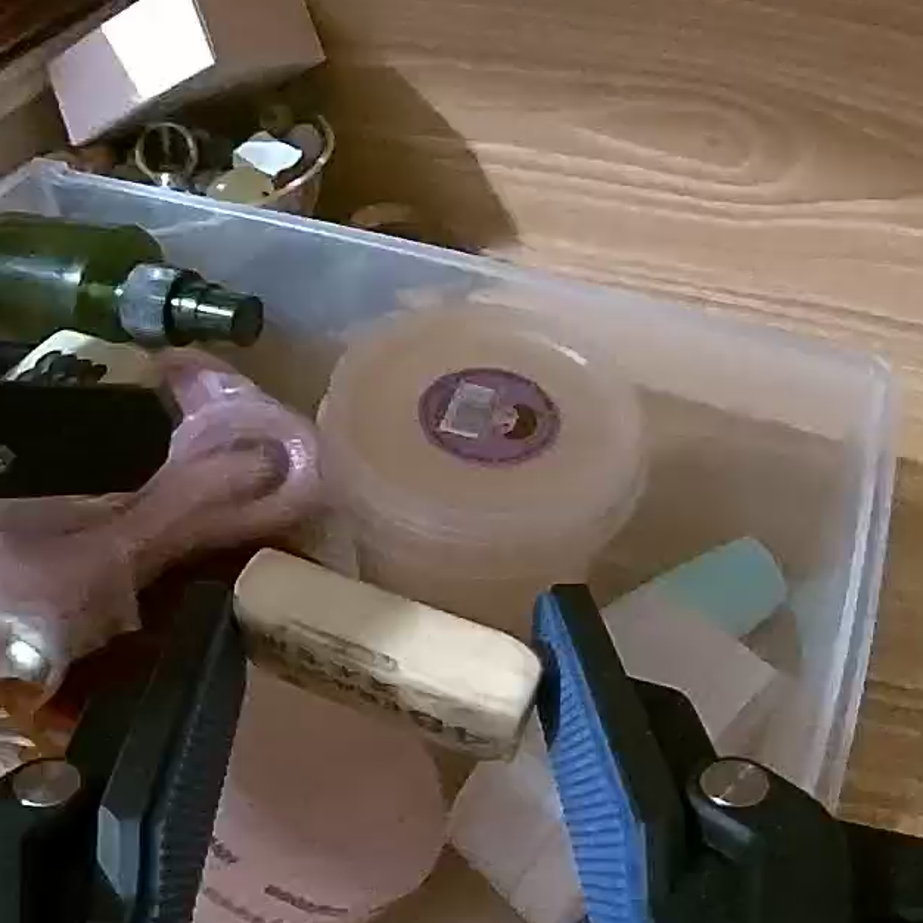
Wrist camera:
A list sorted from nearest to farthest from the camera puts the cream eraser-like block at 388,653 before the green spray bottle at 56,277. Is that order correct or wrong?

correct

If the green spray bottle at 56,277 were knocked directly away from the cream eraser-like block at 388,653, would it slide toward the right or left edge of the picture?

left

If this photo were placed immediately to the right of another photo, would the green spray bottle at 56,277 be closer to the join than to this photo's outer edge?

yes

